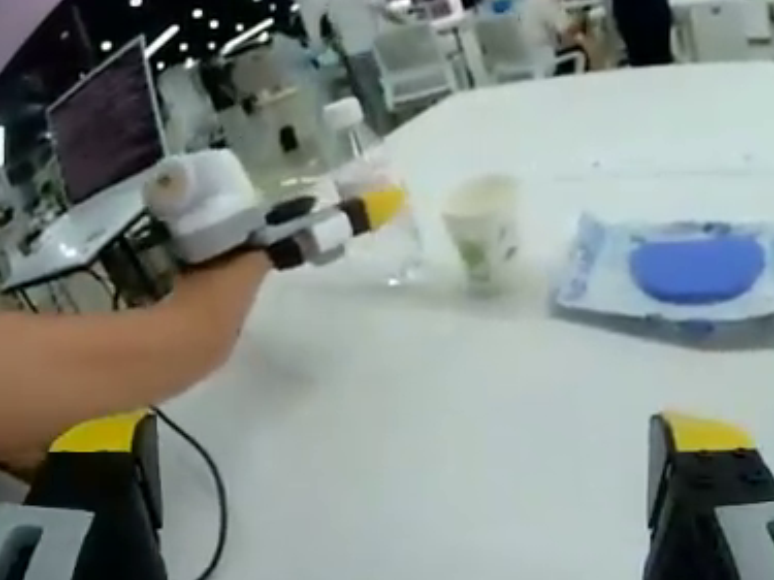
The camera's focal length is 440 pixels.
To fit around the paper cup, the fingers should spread 52 millimeters.
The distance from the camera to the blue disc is 252 millimeters.
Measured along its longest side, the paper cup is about 96 millimeters.
